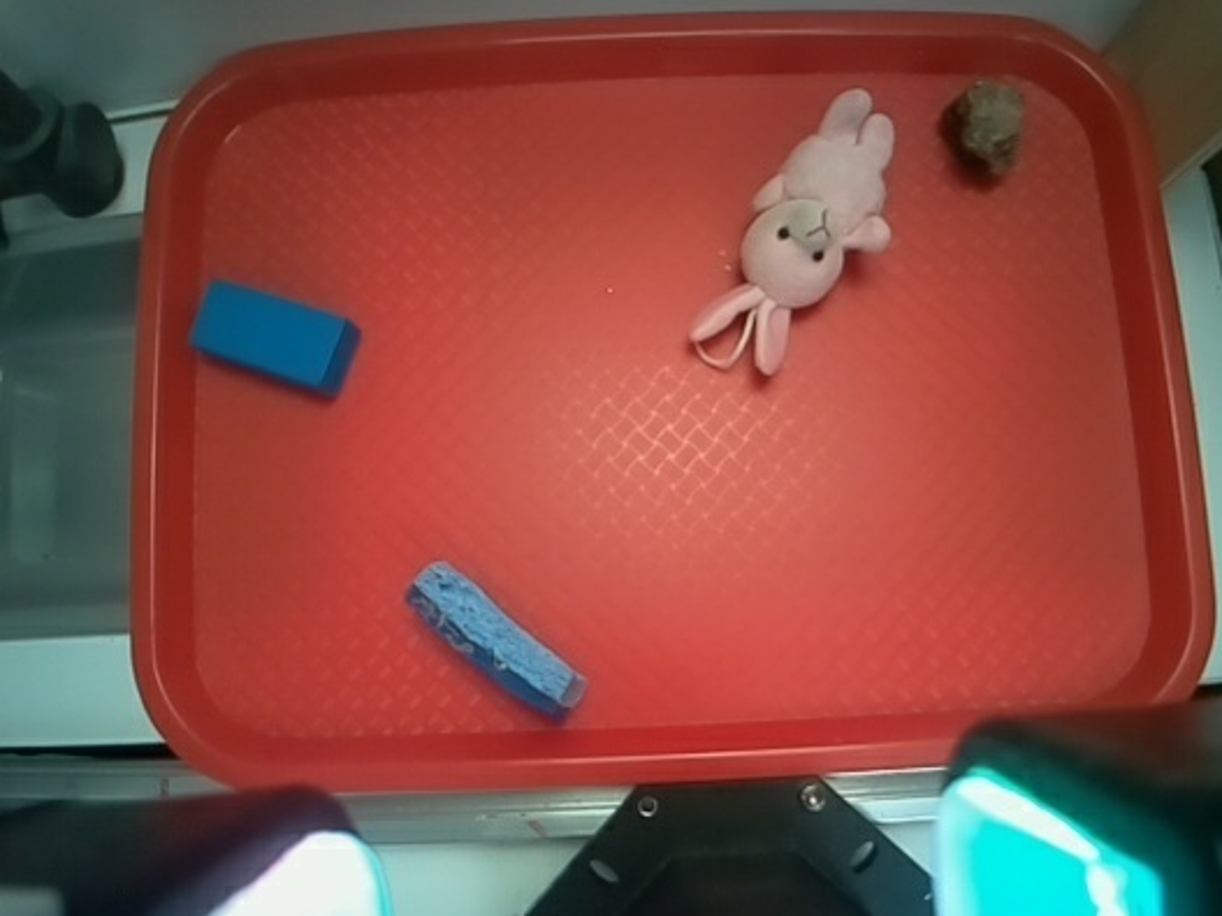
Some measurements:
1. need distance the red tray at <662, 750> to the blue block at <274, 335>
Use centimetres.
21.1 centimetres
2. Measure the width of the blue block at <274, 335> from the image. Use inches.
1.2 inches
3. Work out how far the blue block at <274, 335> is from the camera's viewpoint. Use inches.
11.0 inches
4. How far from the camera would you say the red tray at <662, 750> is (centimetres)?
27.6 centimetres
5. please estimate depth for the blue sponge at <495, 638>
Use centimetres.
26.2 centimetres
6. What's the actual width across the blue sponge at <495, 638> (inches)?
0.8 inches
